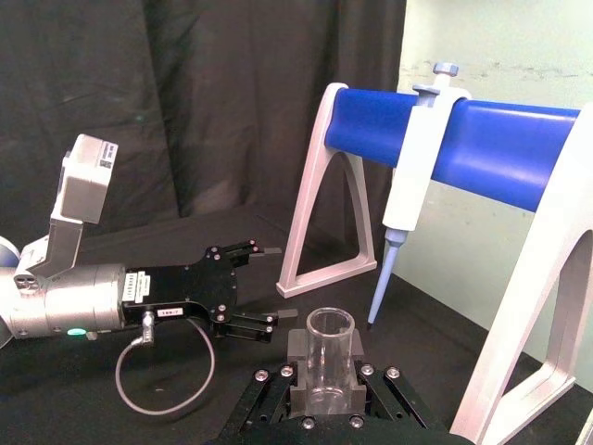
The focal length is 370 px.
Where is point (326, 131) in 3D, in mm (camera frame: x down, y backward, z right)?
(-111, -440, 37)

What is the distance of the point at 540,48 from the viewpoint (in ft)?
1.895

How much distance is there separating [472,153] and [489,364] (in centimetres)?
16.0

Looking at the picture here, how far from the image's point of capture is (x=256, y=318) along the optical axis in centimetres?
32.0

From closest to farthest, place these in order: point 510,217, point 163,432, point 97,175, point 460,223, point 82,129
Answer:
point 97,175 < point 163,432 < point 82,129 < point 510,217 < point 460,223

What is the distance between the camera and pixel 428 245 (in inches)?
34.33

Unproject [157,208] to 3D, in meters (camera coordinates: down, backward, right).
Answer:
(-0.030, -0.716, -0.271)

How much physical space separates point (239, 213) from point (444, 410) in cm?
53.5

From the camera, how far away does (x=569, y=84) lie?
0.557m

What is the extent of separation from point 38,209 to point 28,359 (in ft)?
1.051

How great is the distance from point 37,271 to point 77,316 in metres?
0.051

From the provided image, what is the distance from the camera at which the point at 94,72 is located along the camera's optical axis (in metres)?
0.581

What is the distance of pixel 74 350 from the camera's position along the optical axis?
0.407 m

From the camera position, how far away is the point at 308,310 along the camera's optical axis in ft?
1.582

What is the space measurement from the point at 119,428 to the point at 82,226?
0.202 meters

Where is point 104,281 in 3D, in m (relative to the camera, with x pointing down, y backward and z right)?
(0.048, -0.299, -0.158)

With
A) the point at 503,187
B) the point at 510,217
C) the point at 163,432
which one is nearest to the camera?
the point at 503,187

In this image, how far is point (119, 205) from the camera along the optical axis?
67.8cm

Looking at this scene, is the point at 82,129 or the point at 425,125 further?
the point at 82,129

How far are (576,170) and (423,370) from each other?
0.259 meters

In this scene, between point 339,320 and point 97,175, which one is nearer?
point 339,320

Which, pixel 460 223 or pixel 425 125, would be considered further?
pixel 460 223

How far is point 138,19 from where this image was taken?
1.917 ft
